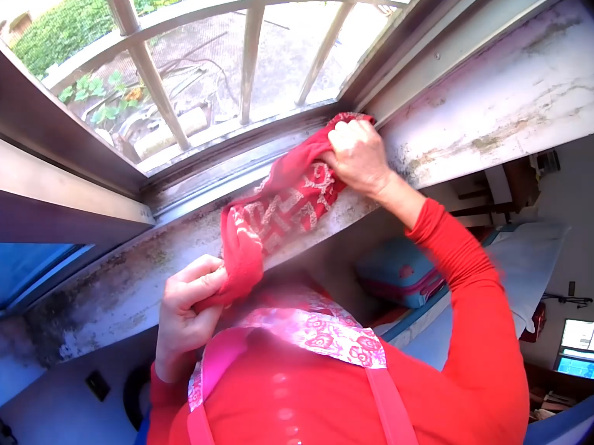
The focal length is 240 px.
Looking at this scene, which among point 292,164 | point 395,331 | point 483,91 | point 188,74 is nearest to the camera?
point 483,91

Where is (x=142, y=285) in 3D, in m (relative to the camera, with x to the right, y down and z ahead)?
(-0.250, 0.104, 0.315)

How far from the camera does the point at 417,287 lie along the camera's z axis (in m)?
0.89

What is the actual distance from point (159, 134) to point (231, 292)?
1.68 meters

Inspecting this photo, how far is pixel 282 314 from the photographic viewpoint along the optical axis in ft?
0.99

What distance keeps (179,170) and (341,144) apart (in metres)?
0.24

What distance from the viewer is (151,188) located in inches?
12.39

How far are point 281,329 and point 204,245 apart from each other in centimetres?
17.4

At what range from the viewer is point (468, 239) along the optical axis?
0.903ft

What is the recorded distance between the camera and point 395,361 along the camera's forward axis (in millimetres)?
199

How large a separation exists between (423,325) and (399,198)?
868 mm

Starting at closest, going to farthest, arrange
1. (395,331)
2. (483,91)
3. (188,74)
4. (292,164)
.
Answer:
(483,91) < (292,164) < (395,331) < (188,74)

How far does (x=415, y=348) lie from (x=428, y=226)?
3.007 ft

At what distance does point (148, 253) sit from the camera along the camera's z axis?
1.034ft

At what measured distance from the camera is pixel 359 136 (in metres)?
0.33

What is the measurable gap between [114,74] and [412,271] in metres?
2.60

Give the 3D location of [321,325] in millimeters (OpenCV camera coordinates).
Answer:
(29, 119, 257)

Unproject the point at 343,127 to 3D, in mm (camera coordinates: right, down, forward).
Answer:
(73, -146, 343)

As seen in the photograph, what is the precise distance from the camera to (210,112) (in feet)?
5.21

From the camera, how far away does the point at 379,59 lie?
0.787 feet

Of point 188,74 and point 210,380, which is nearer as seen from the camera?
point 210,380

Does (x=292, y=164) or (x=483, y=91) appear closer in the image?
(x=483, y=91)
